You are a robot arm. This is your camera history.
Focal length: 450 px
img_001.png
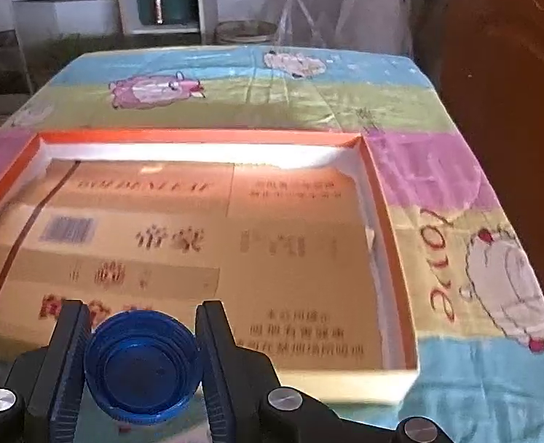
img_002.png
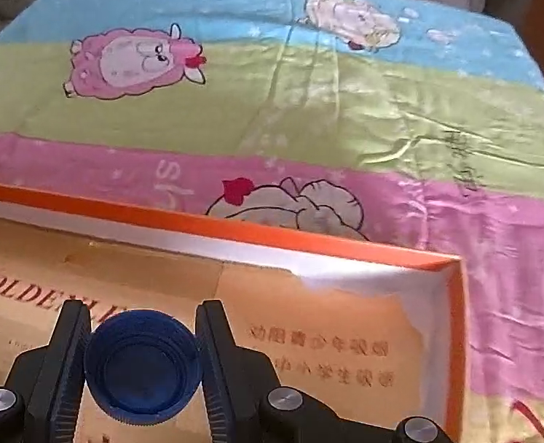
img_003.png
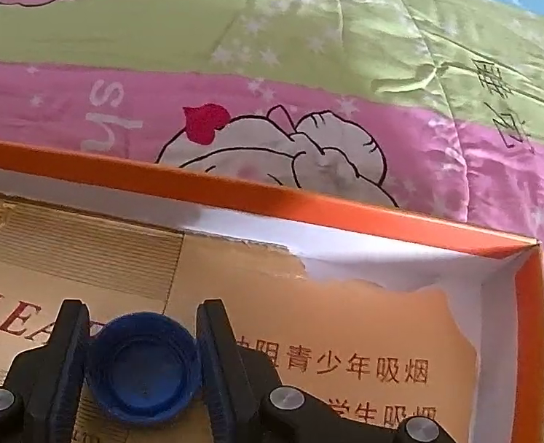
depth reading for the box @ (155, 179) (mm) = 123
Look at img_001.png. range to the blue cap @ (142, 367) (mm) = 111
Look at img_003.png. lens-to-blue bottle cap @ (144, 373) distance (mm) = 115
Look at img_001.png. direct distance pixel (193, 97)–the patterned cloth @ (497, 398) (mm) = 438
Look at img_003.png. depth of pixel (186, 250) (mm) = 141
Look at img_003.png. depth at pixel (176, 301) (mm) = 133
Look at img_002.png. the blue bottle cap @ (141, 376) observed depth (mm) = 111
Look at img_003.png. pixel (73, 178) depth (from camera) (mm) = 126
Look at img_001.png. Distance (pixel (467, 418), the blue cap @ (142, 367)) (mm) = 199
